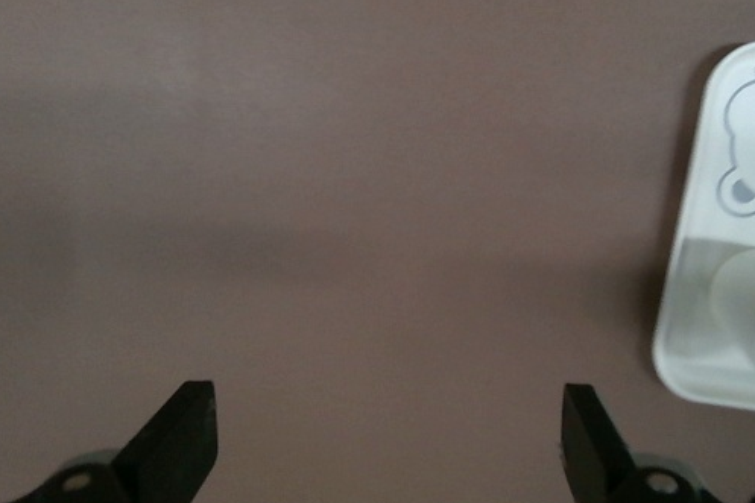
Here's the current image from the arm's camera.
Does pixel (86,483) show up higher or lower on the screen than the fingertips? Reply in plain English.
In the camera image, pixel (86,483) appears lower than the fingertips.

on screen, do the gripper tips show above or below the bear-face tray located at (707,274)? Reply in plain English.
In the photo, the gripper tips are below the bear-face tray located at (707,274).

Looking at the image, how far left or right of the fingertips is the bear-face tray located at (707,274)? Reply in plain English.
I'd say 0.184 meters right.

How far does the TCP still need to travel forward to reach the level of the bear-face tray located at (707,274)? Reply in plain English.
About 0.198 meters along the axis.

